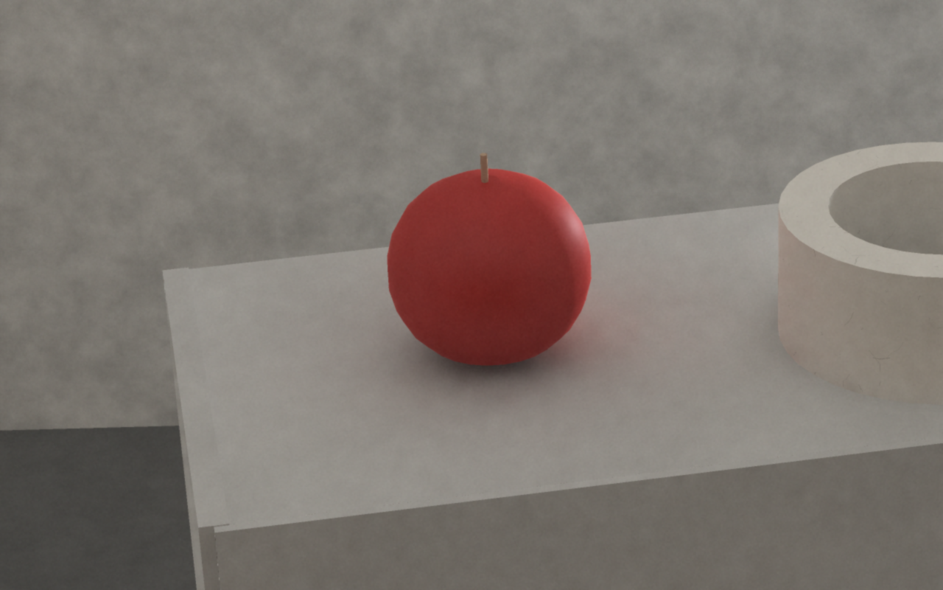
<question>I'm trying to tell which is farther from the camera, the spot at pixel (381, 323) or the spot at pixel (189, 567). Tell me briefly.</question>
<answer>The more distant is the spot at pixel (189, 567).</answer>
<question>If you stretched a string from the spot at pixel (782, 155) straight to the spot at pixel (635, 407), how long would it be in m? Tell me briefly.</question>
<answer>About 2.58 meters.</answer>
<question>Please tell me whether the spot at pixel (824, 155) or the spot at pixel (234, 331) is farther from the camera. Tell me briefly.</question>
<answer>The spot at pixel (824, 155) lies farther out.</answer>
